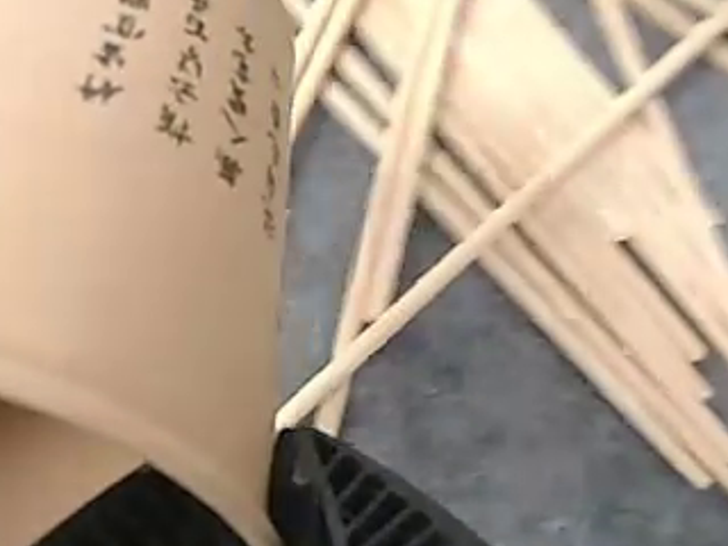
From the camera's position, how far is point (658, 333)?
273mm

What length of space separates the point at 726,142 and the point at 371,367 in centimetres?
11.9

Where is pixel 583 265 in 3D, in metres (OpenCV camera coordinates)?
(0.059, -0.002, 0.277)

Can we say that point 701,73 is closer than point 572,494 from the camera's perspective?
No

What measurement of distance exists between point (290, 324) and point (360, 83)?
70 millimetres

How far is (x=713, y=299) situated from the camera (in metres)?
0.274

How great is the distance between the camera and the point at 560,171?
27.9 cm

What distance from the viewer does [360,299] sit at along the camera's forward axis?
26.9 cm

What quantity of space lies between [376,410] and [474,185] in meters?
0.068

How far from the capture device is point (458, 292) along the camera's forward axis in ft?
0.915

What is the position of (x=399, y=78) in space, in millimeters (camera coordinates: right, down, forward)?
(10, -55, 289)

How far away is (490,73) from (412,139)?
3.1 cm

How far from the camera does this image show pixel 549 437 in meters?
0.270

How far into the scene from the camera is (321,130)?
28.9 centimetres

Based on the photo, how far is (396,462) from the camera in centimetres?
26.7

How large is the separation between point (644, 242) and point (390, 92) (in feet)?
0.269

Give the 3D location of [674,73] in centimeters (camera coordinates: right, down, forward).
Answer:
(8.9, -5.7, 29.5)

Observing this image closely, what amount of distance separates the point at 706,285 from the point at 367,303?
9.1 cm

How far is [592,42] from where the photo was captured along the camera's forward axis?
0.296 m
